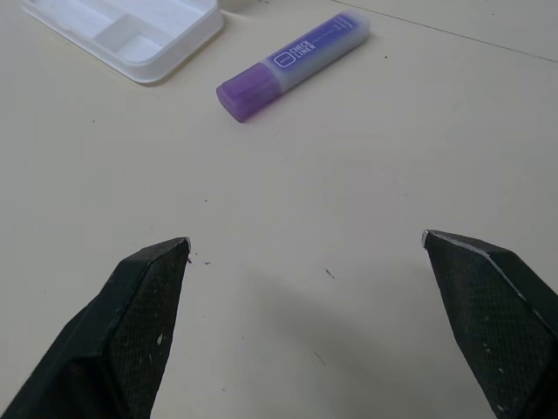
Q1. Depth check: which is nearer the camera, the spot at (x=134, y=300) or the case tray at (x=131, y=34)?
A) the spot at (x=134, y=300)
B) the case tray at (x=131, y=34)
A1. A)

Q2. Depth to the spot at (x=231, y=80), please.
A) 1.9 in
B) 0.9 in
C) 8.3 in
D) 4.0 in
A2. C)

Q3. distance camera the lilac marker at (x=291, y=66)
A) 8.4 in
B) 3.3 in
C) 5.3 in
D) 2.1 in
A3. A)

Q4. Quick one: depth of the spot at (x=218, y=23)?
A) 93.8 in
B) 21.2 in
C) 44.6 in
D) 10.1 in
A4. D)

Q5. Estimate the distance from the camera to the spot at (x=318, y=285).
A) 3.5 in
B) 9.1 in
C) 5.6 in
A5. C)

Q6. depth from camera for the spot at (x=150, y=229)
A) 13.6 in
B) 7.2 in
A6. B)

